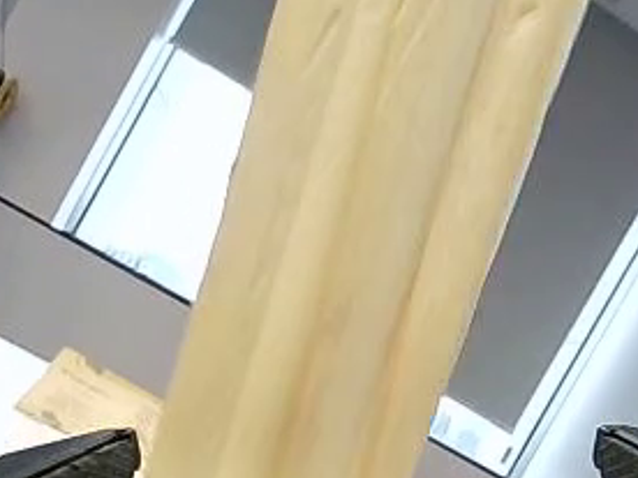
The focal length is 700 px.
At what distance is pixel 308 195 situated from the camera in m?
0.140

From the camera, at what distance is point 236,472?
5.38 inches

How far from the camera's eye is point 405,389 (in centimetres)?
13.7

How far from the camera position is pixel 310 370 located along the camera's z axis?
137 millimetres

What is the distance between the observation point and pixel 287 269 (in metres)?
0.139

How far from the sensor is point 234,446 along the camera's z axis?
0.450 ft

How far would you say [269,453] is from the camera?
0.136m

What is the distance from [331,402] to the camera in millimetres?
137
